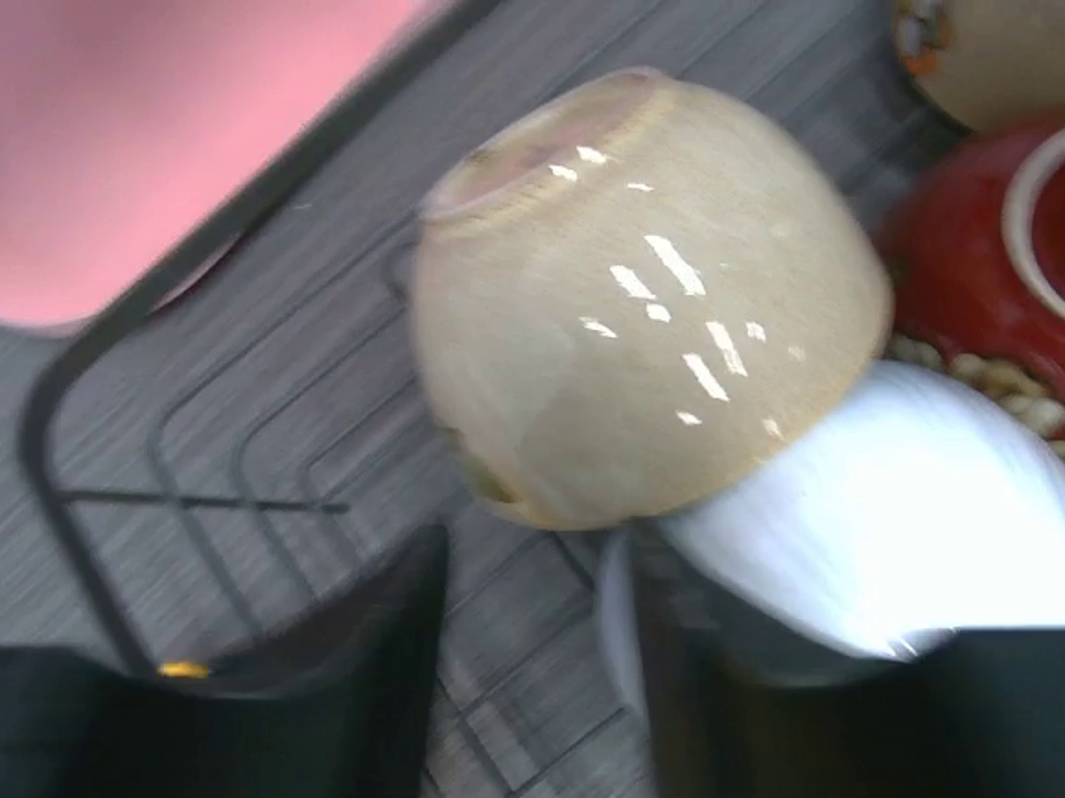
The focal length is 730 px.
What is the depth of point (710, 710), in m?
0.071
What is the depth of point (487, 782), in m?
0.250
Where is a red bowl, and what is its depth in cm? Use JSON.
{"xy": [1018, 247], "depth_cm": 16.7}
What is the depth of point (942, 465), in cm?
14.1
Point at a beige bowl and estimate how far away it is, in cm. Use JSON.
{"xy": [649, 290], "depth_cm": 13.3}
